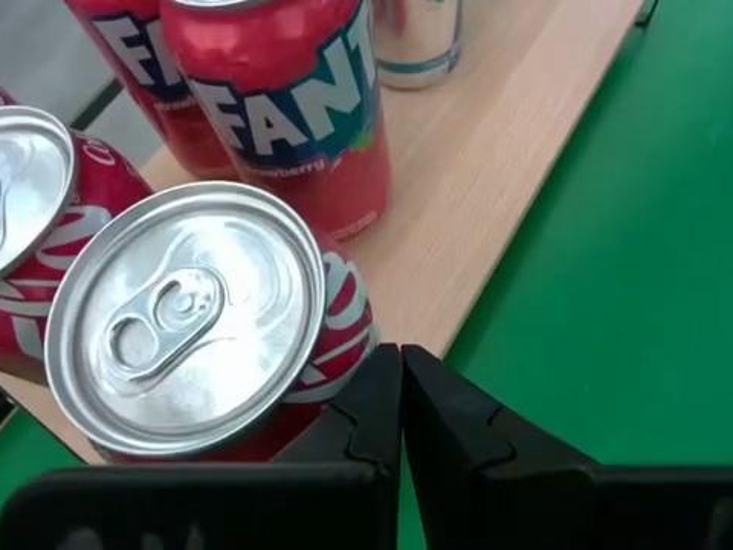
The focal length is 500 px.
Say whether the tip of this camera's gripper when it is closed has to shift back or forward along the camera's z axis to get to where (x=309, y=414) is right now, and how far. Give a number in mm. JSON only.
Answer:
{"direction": "back", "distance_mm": 21}

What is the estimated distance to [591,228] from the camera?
27.2cm

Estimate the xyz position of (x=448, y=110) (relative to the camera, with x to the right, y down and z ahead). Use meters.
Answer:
(0.043, -0.086, 0.261)

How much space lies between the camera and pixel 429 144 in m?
0.251

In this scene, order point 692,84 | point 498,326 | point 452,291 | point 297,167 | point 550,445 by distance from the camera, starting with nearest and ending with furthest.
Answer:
point 550,445 < point 297,167 < point 452,291 < point 498,326 < point 692,84

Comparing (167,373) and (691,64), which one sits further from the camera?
(691,64)

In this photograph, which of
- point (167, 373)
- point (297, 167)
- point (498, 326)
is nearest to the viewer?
point (167, 373)

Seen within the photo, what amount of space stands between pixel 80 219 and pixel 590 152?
0.281 m

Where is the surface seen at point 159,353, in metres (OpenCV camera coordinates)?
(-0.036, 0.014, 0.085)

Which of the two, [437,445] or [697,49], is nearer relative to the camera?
[437,445]

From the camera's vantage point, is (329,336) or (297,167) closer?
(329,336)

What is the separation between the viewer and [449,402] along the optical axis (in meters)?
0.076

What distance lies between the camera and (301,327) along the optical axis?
0.083m

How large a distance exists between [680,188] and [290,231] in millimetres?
265

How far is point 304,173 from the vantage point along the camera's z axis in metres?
0.178

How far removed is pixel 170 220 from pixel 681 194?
278 mm

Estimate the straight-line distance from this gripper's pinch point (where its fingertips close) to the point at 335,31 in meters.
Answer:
0.098

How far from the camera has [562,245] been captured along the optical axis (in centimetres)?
27.0

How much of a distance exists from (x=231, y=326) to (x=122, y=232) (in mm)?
32

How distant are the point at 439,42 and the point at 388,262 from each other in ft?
0.388

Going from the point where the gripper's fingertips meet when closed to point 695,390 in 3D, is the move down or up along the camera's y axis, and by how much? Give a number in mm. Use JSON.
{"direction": "down", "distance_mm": 31}

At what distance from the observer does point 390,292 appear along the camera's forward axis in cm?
21.1

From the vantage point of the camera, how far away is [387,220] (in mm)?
229

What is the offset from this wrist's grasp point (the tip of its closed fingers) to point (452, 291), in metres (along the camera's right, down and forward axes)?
(0.029, -0.013, 0.097)

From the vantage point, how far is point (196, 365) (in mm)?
84

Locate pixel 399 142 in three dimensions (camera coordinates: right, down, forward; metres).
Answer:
(0.016, -0.067, 0.253)

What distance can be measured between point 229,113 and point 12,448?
0.209m
